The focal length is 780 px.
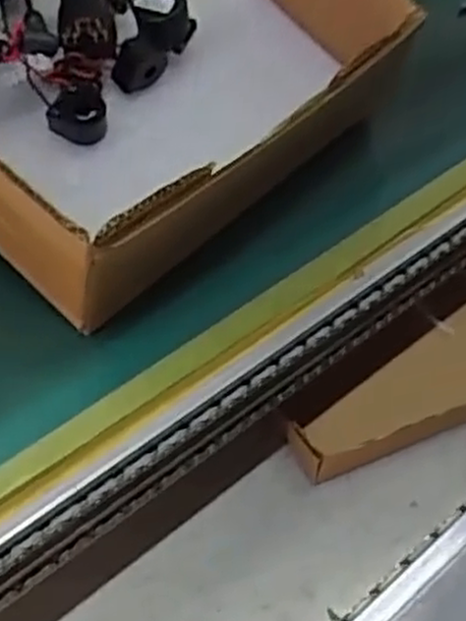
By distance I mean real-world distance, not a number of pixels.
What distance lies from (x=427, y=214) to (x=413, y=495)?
0.526 ft

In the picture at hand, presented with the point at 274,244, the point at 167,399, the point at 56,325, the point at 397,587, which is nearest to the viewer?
the point at 397,587

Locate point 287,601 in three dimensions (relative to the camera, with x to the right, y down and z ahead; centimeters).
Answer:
(2.9, 15.5, 39.9)

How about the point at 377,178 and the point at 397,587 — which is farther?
the point at 377,178

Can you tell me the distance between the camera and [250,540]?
0.421m

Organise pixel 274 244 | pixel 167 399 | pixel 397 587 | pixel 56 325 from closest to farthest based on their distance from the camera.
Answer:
pixel 397 587
pixel 167 399
pixel 56 325
pixel 274 244

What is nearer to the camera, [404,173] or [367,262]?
[367,262]

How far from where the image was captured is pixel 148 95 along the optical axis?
1.403 feet

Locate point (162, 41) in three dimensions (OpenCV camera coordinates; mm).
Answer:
(-36, -137, 426)

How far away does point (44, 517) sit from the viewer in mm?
311

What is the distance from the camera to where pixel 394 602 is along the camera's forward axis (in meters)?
0.291

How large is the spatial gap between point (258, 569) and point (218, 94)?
0.261 m

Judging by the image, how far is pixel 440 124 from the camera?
47.9 cm

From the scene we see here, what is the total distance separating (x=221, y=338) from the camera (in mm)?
362

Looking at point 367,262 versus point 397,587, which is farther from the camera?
point 367,262

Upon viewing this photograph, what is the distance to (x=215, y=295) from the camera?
390mm

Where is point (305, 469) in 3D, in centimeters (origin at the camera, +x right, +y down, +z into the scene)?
(4.3, 9.4, 45.5)

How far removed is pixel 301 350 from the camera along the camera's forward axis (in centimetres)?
38.4

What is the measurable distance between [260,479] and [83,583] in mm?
116

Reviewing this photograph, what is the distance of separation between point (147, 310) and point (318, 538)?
0.536 ft

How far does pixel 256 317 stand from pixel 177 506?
0.124 metres

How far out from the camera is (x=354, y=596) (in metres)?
0.402
